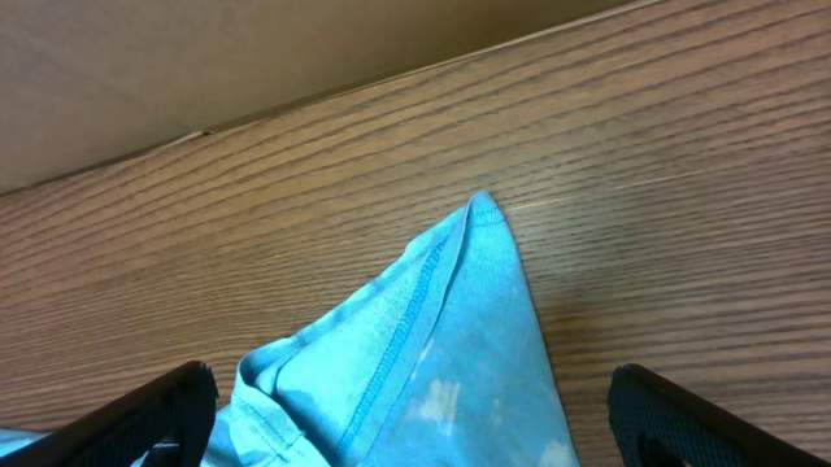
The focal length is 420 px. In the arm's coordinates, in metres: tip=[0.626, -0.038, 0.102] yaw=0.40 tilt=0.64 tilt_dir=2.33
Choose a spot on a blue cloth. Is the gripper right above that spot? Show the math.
Blue cloth: at (408, 383)
Spot straight below the gripper: (469, 342)
Offset right in the picture ≈ -0.029 m
Offset up in the picture ≈ -0.020 m
Picture right, in the arm's axes = (cos(yaw), sin(yaw)) = (cos(0.40), sin(0.40)) = (0.921, 0.389)
Picture up, in the arm's axes = (-sin(yaw), cos(yaw)) = (-0.389, 0.921)
Move = offset right · picture right + offset up · picture up = -0.029 · (0.921, 0.389) + (-0.020) · (-0.389, 0.921) = (-0.019, -0.030) m
New position = tip + move = (0.626, -0.038) + (-0.019, -0.030) = (0.607, -0.068) m
Distance to move = √((-0.019)² + (-0.030)²) = 0.036 m
Lined up (within 0.02 m)? 0.036 ≥ 0.02, so no
